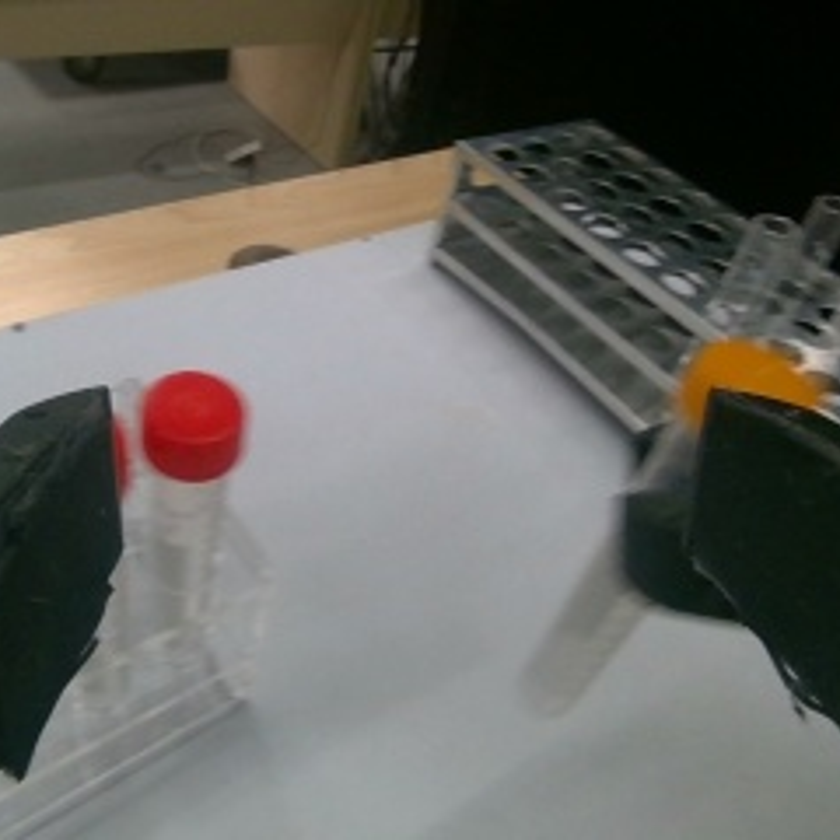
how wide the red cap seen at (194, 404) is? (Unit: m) Roughly 0.018 m.
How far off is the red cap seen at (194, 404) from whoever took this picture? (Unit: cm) Roughly 14.7 cm.
